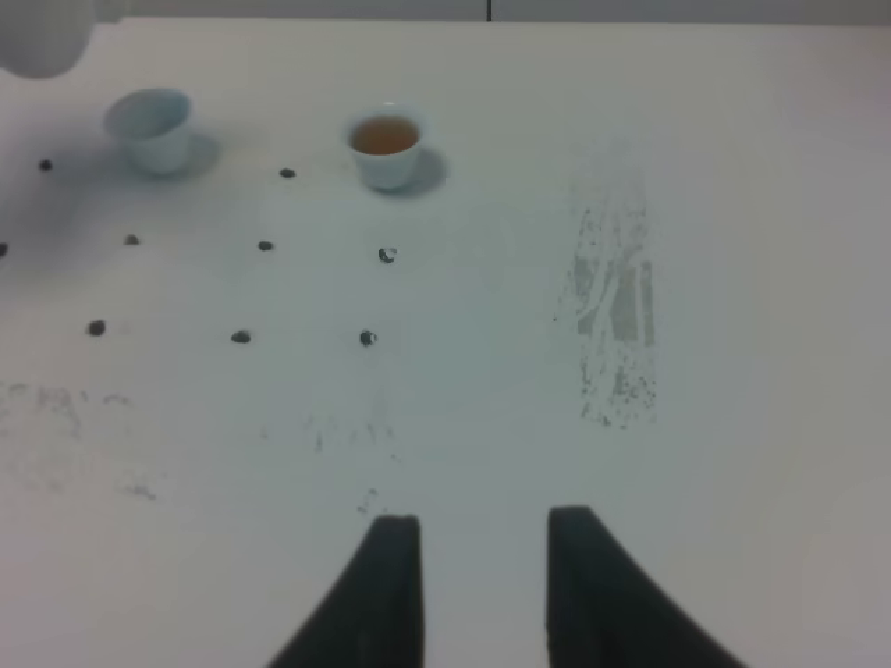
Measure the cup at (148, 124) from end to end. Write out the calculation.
Real span: about 5.5 cm
Endpoints: (148, 89), (148, 173)
Span in pixels = 173 - 89 = 84 px
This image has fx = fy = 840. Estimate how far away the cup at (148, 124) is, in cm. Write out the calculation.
Distance from the camera = focal length * real span / span in pixels = 840 * 5.5 / 84 = 55.0 cm
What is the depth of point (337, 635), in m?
0.081
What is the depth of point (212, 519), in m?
0.413
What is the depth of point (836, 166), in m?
0.557
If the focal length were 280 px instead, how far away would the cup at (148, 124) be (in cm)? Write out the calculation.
Distance from the camera = focal length * real span / span in pixels = 280 * 5.5 / 84 = 18.3 cm
